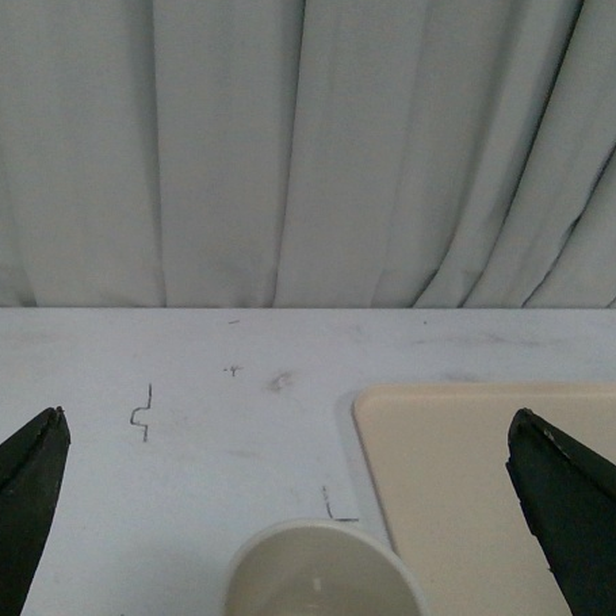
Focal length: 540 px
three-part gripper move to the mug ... 33mm right, 204mm down and 103mm forward.
